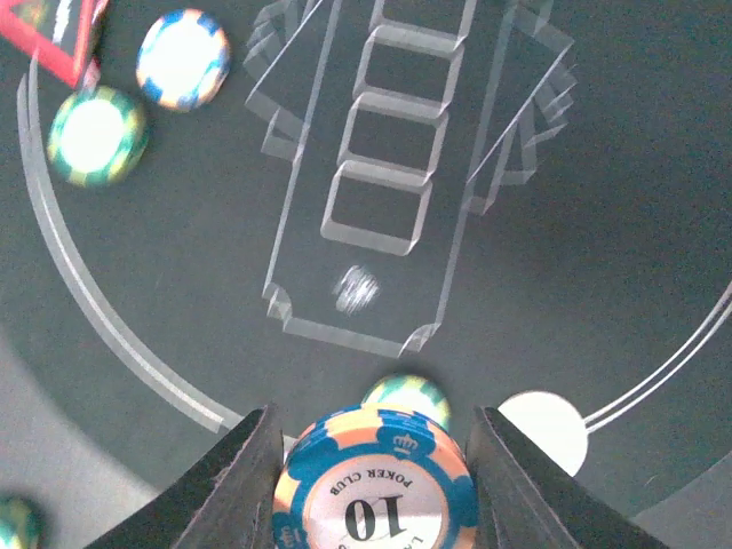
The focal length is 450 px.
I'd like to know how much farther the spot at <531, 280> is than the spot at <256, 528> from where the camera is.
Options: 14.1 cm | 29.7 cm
14.1 cm
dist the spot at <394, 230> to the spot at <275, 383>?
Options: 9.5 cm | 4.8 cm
9.5 cm
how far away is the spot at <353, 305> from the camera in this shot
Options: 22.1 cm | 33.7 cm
22.1 cm
